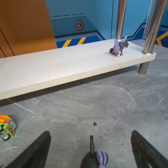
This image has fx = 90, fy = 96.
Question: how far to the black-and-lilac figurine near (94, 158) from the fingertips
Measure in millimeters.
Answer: 37

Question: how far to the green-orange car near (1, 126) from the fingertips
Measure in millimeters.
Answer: 188

